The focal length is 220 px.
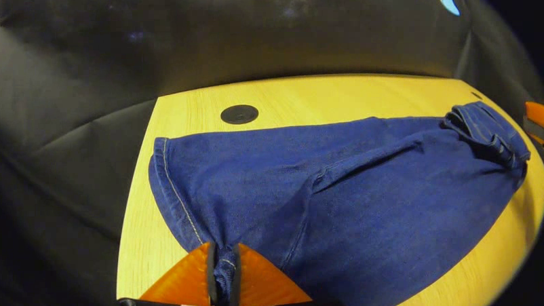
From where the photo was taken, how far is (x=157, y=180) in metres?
0.176

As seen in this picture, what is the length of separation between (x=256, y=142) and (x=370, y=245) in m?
0.157

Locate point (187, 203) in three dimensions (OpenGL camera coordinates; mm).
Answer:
(-67, -47, -160)

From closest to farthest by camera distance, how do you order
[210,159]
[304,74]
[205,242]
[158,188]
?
[205,242], [158,188], [210,159], [304,74]

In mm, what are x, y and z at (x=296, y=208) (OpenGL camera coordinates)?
(20, -48, -163)

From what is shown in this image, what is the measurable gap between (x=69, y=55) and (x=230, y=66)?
0.296 meters

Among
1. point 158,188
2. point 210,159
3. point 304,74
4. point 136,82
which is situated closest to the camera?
point 158,188

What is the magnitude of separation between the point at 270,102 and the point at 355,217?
0.240 m

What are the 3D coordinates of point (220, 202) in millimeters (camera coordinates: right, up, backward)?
(-41, -45, -167)

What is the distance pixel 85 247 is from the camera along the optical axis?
0.892 ft

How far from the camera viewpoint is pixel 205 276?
3.53 inches

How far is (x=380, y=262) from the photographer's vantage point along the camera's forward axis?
0.125 metres

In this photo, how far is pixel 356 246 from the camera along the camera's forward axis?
13.6cm

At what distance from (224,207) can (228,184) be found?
0.082ft

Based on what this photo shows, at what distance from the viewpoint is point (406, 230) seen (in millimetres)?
144

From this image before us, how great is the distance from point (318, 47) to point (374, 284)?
1.413ft

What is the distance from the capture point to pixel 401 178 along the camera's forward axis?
0.189 metres

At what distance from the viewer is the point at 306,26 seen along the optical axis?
0.339 meters

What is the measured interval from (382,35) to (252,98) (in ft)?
1.230

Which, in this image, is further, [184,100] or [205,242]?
[184,100]

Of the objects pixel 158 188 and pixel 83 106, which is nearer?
pixel 158 188

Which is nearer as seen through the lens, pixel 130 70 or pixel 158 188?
pixel 158 188

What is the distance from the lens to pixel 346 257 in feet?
0.426
